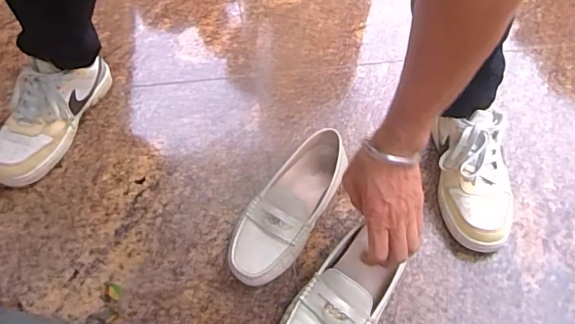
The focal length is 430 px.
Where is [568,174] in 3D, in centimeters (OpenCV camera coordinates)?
(43.2, 1.9, 66.3)

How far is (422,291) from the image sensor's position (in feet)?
1.77

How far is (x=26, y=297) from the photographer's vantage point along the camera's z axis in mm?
508

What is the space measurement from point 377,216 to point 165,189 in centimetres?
31.1

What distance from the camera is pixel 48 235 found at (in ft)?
1.83

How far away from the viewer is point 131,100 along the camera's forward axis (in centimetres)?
70.8

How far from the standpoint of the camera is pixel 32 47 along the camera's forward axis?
0.58m

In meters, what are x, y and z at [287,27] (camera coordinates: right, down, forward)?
(0.001, -0.265, 0.853)

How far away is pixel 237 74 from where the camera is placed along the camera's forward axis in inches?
30.20

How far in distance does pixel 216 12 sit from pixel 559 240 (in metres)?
0.72

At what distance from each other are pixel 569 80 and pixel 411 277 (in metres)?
0.53

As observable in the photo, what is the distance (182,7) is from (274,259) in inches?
23.25

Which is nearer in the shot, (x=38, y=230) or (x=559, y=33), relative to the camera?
(x=38, y=230)

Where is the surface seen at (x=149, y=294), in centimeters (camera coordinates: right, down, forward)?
(-16.7, 16.0, 52.3)

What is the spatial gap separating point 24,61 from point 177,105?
0.963 ft

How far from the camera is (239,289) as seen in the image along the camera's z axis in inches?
20.80

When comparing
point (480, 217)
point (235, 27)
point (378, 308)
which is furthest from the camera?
point (235, 27)

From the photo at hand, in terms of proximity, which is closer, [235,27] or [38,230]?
[38,230]

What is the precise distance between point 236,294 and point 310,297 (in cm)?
9.7

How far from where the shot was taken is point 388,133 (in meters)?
0.43

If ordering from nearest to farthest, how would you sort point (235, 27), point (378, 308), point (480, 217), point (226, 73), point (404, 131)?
point (404, 131) → point (378, 308) → point (480, 217) → point (226, 73) → point (235, 27)

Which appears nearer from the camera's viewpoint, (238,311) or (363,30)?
(238,311)

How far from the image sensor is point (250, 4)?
891 mm
